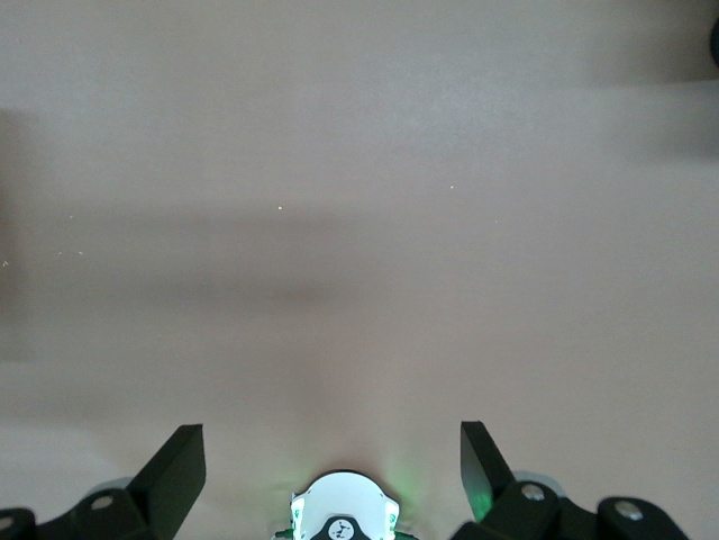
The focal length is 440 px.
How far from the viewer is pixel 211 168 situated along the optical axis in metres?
0.617

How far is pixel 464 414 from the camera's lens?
715 mm

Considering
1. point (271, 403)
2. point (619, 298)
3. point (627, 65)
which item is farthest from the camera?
point (271, 403)

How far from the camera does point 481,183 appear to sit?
611 mm

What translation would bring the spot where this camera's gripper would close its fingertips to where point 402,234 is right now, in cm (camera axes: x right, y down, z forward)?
(7.0, -11.4, 47.1)

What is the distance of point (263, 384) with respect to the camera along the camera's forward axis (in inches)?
28.03

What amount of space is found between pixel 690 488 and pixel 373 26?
899 millimetres

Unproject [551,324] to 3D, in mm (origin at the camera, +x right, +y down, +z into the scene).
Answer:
(290, 81, 665)

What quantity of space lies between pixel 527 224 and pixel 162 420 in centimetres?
67.3

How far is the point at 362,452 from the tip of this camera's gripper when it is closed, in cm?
63.1

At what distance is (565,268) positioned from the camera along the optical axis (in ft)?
2.100

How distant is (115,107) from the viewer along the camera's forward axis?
23.54 inches

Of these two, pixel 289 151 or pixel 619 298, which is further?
pixel 619 298

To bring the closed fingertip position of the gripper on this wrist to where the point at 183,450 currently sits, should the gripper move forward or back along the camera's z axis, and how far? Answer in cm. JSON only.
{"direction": "back", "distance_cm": 3.1}

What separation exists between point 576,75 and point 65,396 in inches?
36.65

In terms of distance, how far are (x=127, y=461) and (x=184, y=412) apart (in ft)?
0.513

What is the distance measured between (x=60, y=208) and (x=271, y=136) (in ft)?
1.112

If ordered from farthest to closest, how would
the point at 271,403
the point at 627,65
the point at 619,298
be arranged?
the point at 271,403 → the point at 619,298 → the point at 627,65

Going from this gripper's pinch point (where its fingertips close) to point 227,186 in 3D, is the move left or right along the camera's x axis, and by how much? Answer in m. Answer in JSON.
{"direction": "left", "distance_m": 0.183}

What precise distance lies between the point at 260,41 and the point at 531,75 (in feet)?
1.186

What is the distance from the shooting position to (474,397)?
27.77 inches

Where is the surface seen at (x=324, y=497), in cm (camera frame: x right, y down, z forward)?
(-6.3, 37.2, 71.2)

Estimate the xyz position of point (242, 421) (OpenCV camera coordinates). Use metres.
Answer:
(-0.203, 0.253, 0.733)

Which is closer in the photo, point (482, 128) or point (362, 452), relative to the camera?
point (482, 128)

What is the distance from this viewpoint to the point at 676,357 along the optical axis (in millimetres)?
674

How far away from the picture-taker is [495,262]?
0.642 m

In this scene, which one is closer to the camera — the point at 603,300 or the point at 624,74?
the point at 624,74
